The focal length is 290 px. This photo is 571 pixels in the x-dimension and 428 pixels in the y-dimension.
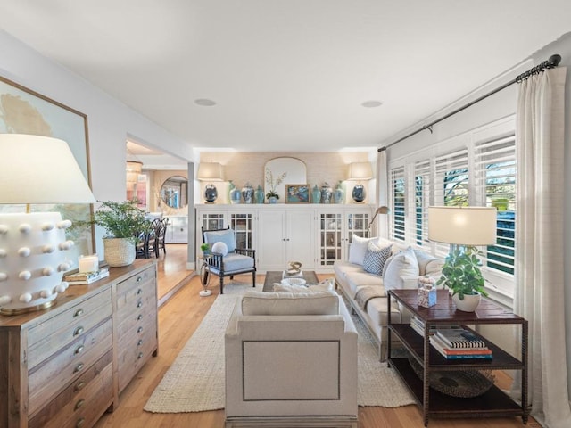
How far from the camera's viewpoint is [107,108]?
9.61 feet

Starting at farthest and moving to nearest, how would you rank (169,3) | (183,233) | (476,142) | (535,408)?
(183,233), (476,142), (535,408), (169,3)

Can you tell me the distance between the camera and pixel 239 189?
239 inches

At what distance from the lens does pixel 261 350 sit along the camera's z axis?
1.81 metres

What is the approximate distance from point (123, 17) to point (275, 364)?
2273 millimetres

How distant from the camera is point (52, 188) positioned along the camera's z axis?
141 centimetres

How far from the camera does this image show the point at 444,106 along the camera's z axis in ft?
10.6

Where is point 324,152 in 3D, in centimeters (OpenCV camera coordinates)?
(82, -129, 612)

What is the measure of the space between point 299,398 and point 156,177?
9.34 metres

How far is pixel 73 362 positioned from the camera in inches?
64.9

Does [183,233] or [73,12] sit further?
[183,233]

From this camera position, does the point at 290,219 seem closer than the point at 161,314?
No

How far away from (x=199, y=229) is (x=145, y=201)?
4798 mm

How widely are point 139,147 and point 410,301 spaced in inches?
227

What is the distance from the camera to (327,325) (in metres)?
1.82

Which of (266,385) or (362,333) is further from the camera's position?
(362,333)

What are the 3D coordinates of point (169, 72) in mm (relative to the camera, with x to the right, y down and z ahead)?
(-977, -1196, 2449)

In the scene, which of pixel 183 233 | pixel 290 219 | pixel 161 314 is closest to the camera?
pixel 161 314

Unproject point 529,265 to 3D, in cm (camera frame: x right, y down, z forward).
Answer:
(171, 36, 203)

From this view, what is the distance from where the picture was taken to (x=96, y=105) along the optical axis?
2.77 metres

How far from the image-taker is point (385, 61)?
7.32ft

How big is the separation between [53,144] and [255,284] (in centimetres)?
398

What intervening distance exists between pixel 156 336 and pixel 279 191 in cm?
387
